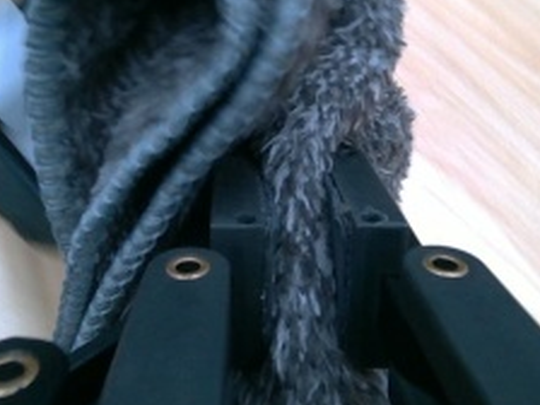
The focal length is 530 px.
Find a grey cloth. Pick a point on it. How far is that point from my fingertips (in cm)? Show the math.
Where the fingertips would meet: pixel (284, 175), depth ≈ 11.2 cm
Grey cloth: pixel (215, 73), depth ≈ 8.0 cm
Forward = object depth - fingertip depth = 8.0 - 11.2 = -3.2 cm
Right of the fingertips ≈ -1.3 cm
Down from the fingertips ≈ -1.7 cm
Straight-line distance = √(forward² + right² + down²) = √((-3.2)² + (-1.3)² + (-1.7)²) = 3.8 cm
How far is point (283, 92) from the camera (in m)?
0.086
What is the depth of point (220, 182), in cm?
8.5
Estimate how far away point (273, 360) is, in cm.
7.8
